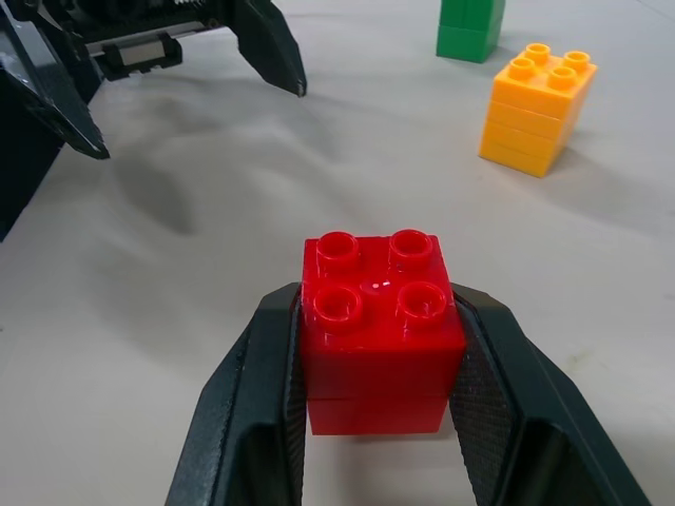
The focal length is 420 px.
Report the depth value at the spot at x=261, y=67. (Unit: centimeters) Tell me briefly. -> Approximately 16.9 centimetres.
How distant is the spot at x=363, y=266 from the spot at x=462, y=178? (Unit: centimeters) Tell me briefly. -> ~10.7 centimetres
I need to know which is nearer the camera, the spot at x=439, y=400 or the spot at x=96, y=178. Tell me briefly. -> the spot at x=439, y=400
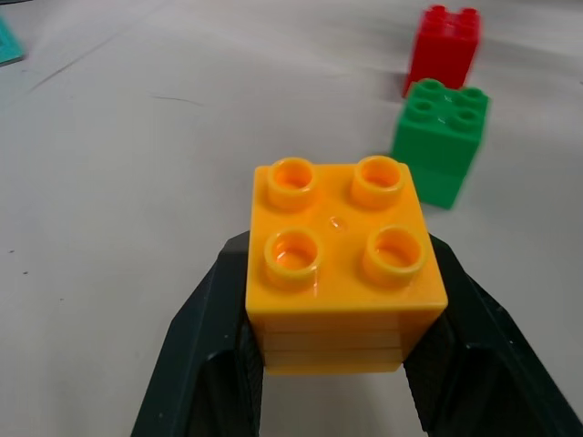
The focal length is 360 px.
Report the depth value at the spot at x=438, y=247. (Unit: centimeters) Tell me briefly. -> Approximately 8.1 centimetres.
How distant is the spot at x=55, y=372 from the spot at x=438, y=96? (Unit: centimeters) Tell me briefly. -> ~17.0 centimetres
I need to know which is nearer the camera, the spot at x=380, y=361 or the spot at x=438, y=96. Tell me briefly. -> the spot at x=380, y=361
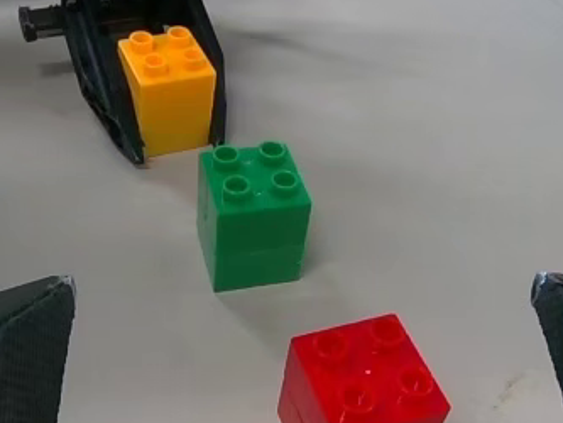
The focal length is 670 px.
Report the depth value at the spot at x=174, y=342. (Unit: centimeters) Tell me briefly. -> Approximately 20.3 centimetres.
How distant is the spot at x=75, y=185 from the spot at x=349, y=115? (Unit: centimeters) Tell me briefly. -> ~12.2 centimetres
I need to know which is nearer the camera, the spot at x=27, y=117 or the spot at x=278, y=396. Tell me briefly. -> the spot at x=278, y=396
